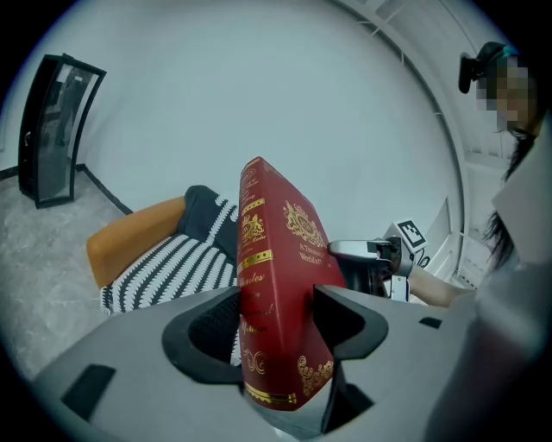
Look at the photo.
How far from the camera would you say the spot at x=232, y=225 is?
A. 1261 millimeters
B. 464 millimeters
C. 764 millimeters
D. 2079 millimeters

C. 764 millimeters

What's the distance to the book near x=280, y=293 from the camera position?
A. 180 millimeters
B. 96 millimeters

B. 96 millimeters

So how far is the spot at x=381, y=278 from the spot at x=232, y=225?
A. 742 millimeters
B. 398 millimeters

A. 742 millimeters

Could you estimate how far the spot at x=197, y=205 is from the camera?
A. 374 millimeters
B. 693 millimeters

B. 693 millimeters

